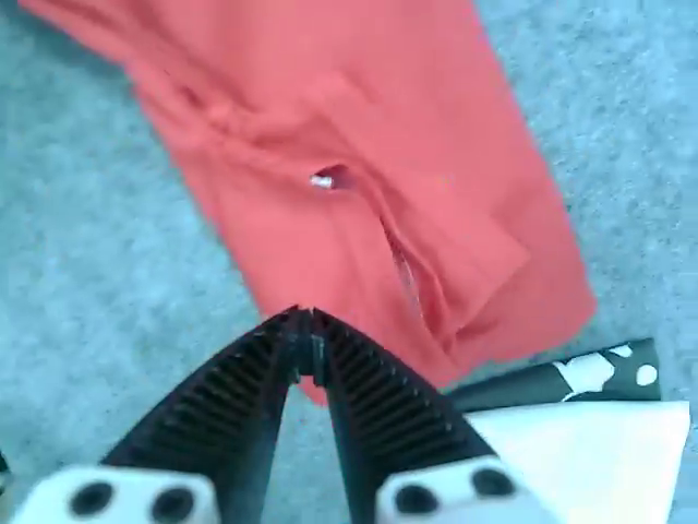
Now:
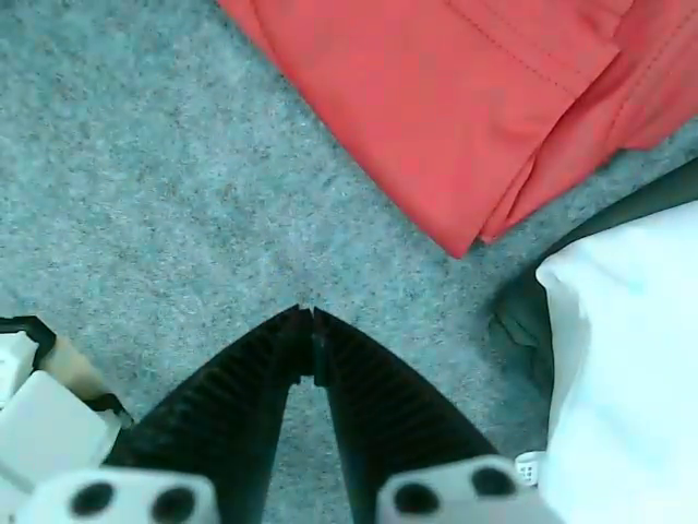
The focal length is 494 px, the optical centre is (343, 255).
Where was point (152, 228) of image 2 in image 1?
[82, 324]
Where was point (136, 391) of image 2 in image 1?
[26, 456]
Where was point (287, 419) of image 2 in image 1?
hidden
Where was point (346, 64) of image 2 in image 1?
[287, 242]
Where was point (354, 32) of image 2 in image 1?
[300, 221]
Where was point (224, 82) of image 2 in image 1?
[180, 229]
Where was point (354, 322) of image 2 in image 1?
hidden
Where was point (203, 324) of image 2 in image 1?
[107, 411]
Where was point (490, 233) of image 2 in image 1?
hidden
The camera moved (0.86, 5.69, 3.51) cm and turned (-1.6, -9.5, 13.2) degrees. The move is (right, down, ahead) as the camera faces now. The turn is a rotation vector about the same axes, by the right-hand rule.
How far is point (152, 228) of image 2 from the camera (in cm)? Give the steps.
In image 1: (82, 324)
Lens distortion: small
Without the rotation = (82, 324) rotated by (1.6, 9.5, -13.2) degrees = (198, 351)
Disparity in y = 351 − 228 = 123 px
Pixels from centre = 351 − 255 = 96 px
Depth = (focal length × move down − pixels from centre × move ahead) ÷ disparity = (494 × 5.69 − 96 × 3.51) ÷ 123 = (2810.86 − 336.96) ÷ 123 = 2473.9 ÷ 123 = 20.1 cm
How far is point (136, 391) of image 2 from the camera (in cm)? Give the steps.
In image 1: (26, 456)
Lens distortion: small
Without the rotation = (26, 456) rotated by (1.6, 9.5, -13.2) degrees = (180, 477)
Disparity in y = 477 − 391 = 86 px
Pixels from centre = 477 − 255 = 222 px
Depth = (focal length × move down − pixels from centre × move ahead) ÷ disparity = (494 × 5.69 − 222 × 3.51) ÷ 86 = (2810.86 − 779.22) ÷ 86 = 2031.64 ÷ 86 = 23.6 cm
